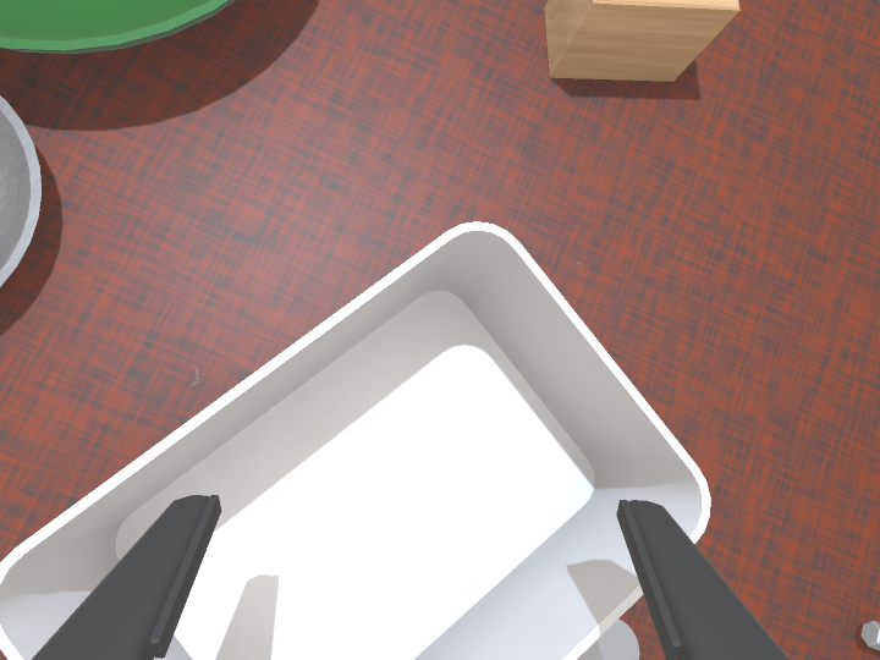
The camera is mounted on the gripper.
Move the end effector until it points at point 553,232 — how far in each direction, sideways and vertical? -> right: 2 inches / up: 0 inches
Is the pointing axis of your fingers within 2 inches of the block? Reply YES or NO. -> NO
In the wrist camera image, what side-to-side and up-down translation aligns the tool tip with the coin? -> right: 2 inches / down: 4 inches
How far past the fingertips, in the pointing direction, is point 622,34? -> 6 inches
Left or right: which way must the jaws travel to line up with point 834,583? -> right
Robot, how far up or down in your own frame do you need to shift to line up with point 622,34? -> up: 3 inches
Determine how far the end effector tips are from the bin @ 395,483. -> 3 inches
teleop check: sideways distance from claw to point 622,34? -> right: 3 inches
